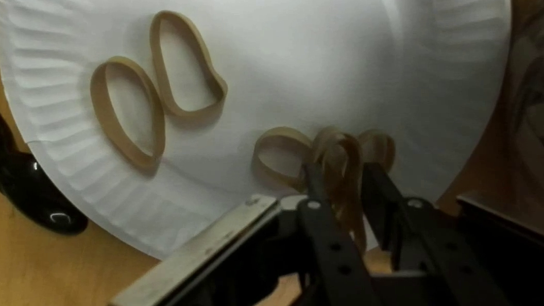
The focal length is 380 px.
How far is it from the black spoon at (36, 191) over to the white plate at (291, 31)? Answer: 16 cm
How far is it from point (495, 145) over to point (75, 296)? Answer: 26 cm
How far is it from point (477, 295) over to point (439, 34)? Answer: 13 cm
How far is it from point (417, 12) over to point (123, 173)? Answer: 16 cm
